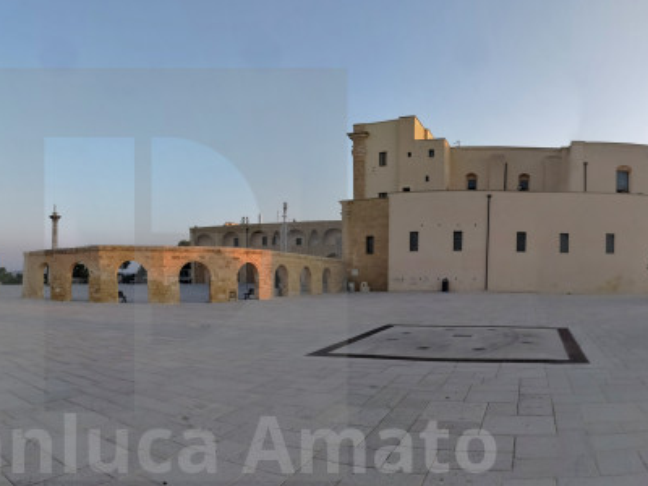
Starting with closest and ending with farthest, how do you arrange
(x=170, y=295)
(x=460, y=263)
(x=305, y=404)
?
(x=305, y=404) < (x=170, y=295) < (x=460, y=263)

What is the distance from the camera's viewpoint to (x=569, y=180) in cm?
4690

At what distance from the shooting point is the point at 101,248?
24.8 m

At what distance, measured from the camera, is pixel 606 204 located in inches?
1733

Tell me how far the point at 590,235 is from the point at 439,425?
40.0 m

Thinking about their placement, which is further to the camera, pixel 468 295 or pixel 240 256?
pixel 468 295

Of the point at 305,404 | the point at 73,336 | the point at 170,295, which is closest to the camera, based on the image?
the point at 305,404

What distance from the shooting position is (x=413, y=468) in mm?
4782

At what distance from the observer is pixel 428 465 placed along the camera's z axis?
16.0 feet

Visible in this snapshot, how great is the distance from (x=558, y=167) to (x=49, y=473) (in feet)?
157

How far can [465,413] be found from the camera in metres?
6.58

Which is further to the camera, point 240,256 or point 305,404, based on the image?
point 240,256

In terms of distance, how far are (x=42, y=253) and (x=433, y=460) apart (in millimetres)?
25897

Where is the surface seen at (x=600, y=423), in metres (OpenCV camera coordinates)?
(2.27, 1.60, 6.51)

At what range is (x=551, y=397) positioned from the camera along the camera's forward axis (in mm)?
7654

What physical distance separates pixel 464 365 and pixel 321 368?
2.16m

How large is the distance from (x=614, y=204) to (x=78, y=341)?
129 feet

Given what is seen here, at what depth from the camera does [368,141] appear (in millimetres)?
46540

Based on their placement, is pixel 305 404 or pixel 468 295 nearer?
pixel 305 404

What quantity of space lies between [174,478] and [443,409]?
10.9 ft

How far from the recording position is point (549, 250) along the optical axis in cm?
4281

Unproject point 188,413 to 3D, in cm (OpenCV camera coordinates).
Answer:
(-130, 161, 585)

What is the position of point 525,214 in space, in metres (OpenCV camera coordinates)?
(10.99, -1.67, 42.45)
